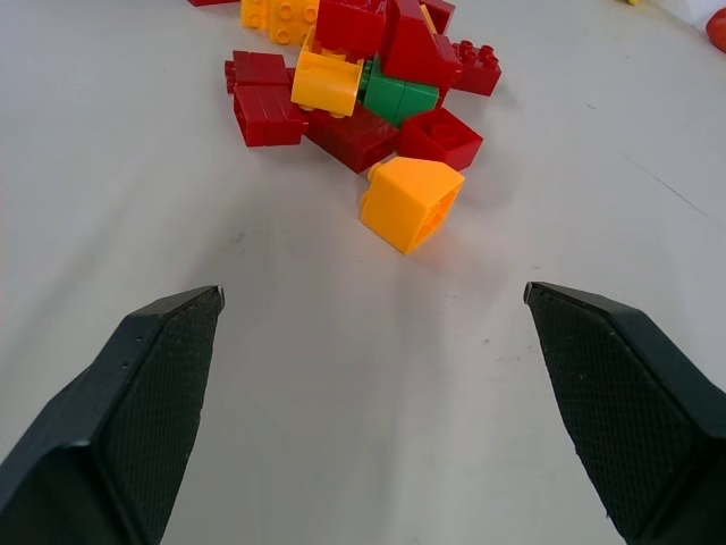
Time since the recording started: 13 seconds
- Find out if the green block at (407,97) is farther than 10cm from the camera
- Yes.
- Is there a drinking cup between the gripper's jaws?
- No, there is no cup between the jaws.
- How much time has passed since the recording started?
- 13 seconds
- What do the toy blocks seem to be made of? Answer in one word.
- Plastic
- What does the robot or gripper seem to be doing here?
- It seems to be picking up or sorting toy building blocks.
